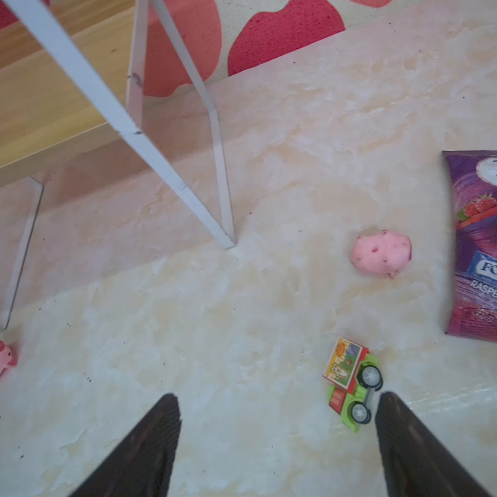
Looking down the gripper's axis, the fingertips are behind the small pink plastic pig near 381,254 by 0.136 meters.
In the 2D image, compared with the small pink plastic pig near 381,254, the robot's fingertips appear lower.
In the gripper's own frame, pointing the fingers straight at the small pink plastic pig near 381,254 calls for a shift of 0.084 meters right and 0.022 meters down.
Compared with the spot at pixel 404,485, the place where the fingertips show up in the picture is higher.
